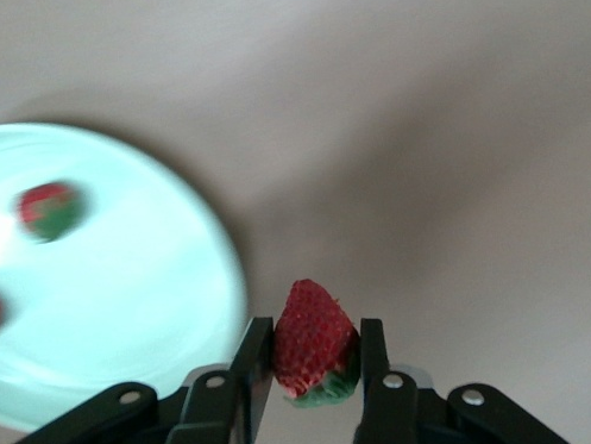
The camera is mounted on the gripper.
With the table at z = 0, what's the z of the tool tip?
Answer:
111 millimeters
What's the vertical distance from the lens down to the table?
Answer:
250 millimeters
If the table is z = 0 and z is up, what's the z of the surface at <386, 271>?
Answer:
0 millimeters
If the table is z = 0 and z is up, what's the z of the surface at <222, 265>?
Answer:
21 millimeters
